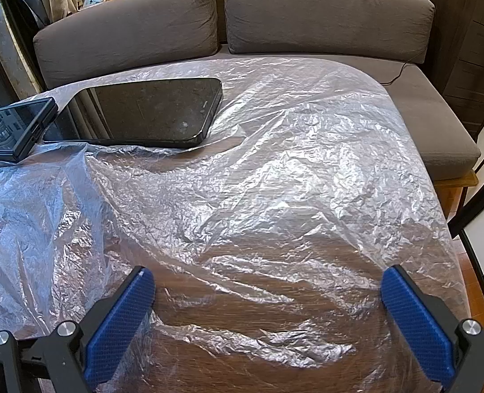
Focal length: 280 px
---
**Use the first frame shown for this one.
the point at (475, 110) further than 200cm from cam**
Nope.

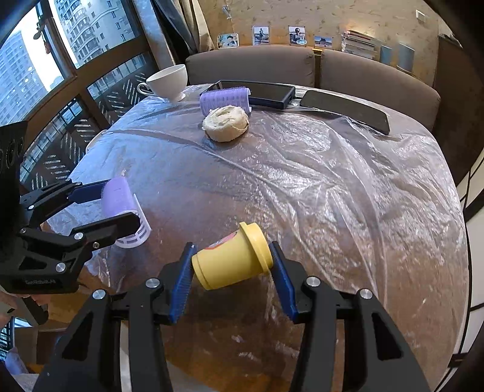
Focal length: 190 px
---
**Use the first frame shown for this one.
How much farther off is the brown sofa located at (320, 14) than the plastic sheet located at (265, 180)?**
76.0cm.

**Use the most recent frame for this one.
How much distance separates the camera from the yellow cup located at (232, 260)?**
10.1cm.

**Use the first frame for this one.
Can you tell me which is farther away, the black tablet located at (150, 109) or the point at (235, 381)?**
The black tablet located at (150, 109).

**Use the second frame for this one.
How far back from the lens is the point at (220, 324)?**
11.9cm.

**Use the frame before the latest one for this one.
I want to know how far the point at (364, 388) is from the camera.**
8.1cm.

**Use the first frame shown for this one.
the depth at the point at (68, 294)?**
11.4cm.

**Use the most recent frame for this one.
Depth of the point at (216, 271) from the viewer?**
10.0cm.

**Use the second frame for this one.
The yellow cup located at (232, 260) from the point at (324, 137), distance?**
18.7cm.

